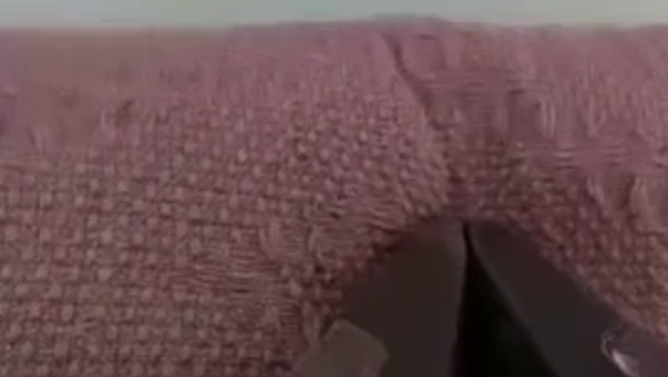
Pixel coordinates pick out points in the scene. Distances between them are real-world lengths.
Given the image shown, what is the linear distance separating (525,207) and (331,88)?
3.0 centimetres

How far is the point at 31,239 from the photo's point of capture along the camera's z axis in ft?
0.321

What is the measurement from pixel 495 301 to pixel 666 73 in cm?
4.9

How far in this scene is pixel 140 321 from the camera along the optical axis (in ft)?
0.318

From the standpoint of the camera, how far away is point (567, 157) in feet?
0.339

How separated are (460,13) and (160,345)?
0.295 feet

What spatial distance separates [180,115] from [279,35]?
1.8 cm

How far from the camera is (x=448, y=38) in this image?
0.354ft

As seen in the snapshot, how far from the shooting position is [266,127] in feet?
0.343

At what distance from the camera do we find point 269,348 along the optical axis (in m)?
0.098

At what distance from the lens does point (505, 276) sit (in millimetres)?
86

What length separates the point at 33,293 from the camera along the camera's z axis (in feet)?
0.316

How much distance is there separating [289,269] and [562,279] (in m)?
0.033

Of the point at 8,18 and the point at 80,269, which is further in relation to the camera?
the point at 8,18

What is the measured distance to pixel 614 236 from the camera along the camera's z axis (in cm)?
10.2

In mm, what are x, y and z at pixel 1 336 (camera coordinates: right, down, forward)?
(-37, 16, 95)

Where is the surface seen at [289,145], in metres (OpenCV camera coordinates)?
(-0.006, -0.006, 0.104)

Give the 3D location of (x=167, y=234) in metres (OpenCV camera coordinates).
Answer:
(-0.020, 0.005, 0.100)
